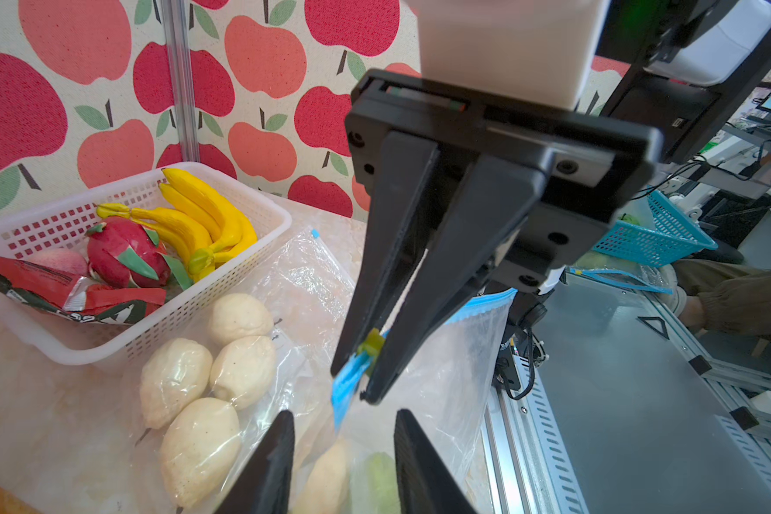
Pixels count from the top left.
Centering the tool tip on the white basket at pixel column 186, row 312 calls for a sideways translation of 203mm to the left.
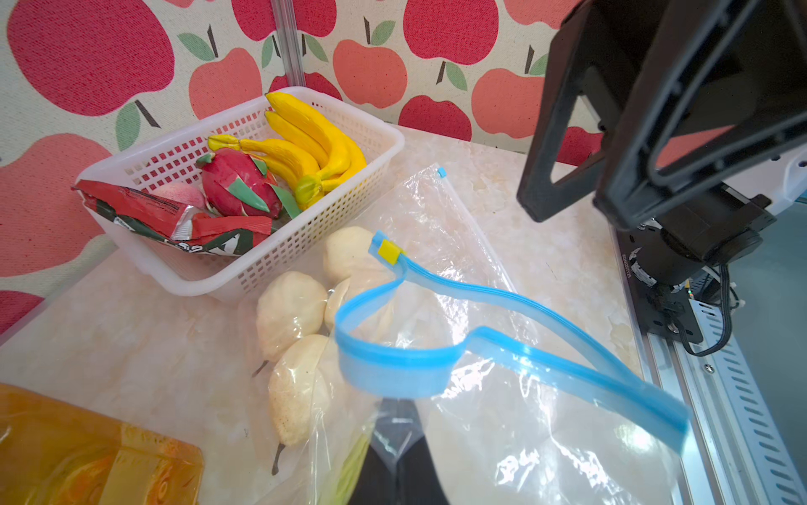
Centering the tool tip on the fruit basket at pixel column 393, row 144 calls for a sideways translation of 8mm to the left.
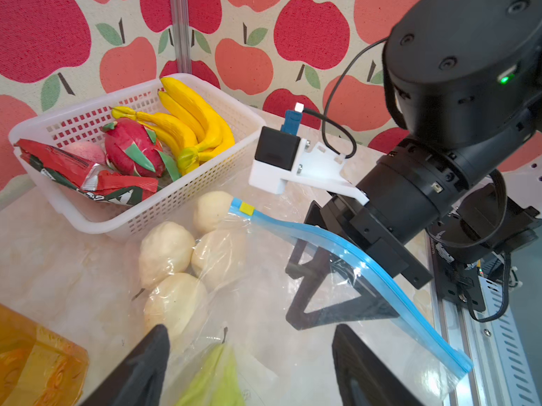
Centering the tool tip on the blue zip strip at pixel column 343, row 250 calls for a sideways translation of 57mm to the right.
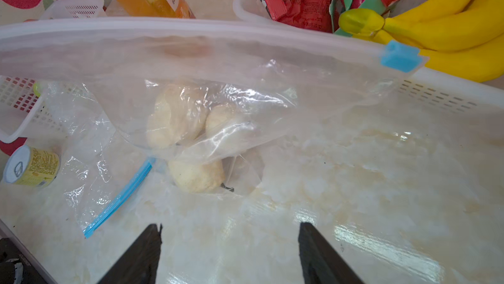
Centering the tool tip on the blue slider calls for a sideways translation of 79mm to the right.
